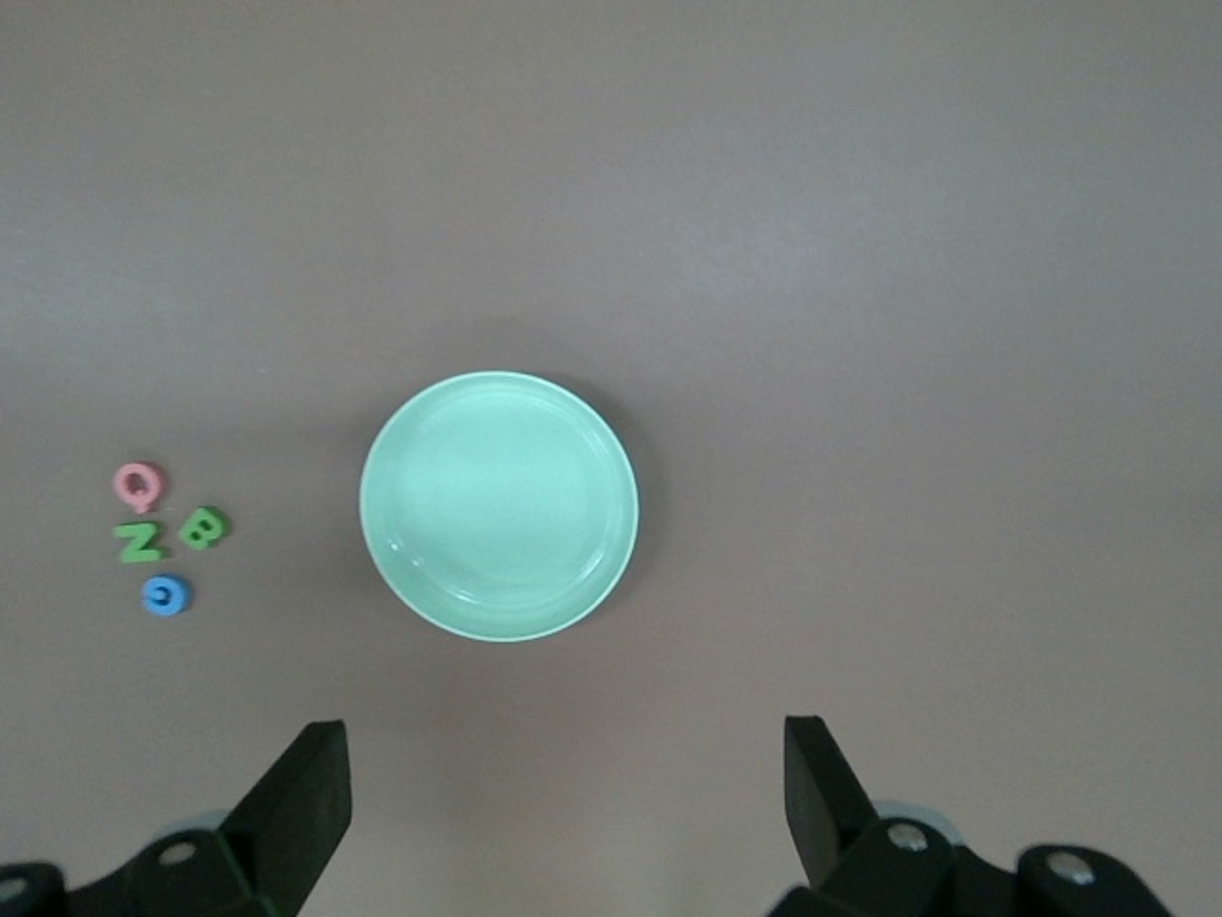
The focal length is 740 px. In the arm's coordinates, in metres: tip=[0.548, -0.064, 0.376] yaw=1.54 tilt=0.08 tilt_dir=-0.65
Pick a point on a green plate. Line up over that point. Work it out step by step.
Green plate: pixel (499, 488)
Spot straight below the gripper: (617, 455)
Gap right in the picture ~ -0.088 m
Gap up in the picture ~ -0.027 m
Picture right, in the arm's axes = (cos(yaw), sin(yaw)) = (cos(1.54), sin(1.54)) = (0.031, 1.000)
Picture up, in the arm's axes = (-sin(yaw), cos(yaw)) = (-1.000, 0.031)
Move = gap right * picture right + gap up * picture up = -0.088 * (0.031, 1.000) + (-0.027) * (-1.000, 0.031) = (0.024, -0.089) m
New position = tip + move = (0.548, -0.064) + (0.024, -0.089) = (0.572, -0.153) m
Distance to move = sqrt(0.024**2 + (-0.089)**2) = 0.092 m
Lined up already (within 0.02 m)? 0.092 >= 0.02, so no
